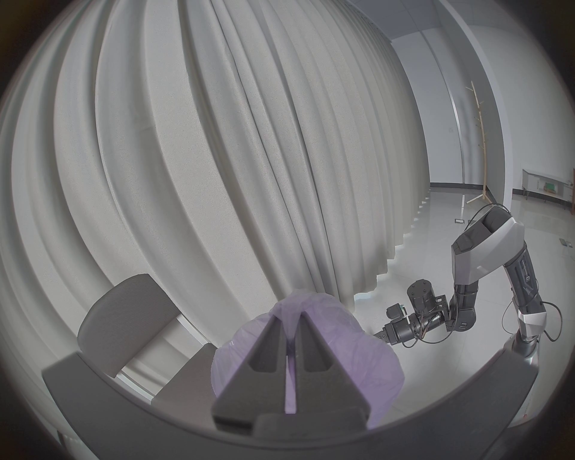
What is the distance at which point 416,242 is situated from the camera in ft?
4.065

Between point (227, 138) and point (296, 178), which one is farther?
point (296, 178)

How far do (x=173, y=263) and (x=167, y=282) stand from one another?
0.048m

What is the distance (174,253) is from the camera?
333 millimetres

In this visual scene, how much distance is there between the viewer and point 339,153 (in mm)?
636

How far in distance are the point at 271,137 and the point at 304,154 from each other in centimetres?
13.4

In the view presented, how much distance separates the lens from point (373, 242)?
842 millimetres

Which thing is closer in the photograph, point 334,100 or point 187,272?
point 187,272

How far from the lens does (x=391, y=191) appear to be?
987mm

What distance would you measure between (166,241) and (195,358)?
18.98 inches

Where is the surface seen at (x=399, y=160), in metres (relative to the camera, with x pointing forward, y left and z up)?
(1.017, -0.899, 0.563)

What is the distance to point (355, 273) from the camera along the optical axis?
35.32 inches

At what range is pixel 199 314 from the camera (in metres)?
0.357

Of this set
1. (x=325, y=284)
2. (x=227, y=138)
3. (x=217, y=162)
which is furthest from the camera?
(x=325, y=284)

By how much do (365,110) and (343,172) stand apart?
1.461 ft

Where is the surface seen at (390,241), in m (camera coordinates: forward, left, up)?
(1.048, -0.788, -0.080)

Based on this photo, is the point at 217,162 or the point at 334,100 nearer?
the point at 217,162

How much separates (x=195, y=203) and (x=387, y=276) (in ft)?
4.277

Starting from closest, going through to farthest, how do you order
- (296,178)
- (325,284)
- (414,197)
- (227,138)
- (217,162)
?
(217,162), (227,138), (296,178), (325,284), (414,197)

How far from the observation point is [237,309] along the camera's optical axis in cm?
48.6

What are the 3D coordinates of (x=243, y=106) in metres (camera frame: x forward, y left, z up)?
(0.343, 0.118, 0.340)

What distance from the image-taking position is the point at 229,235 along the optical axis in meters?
0.403

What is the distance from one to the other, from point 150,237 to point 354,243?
87.0cm
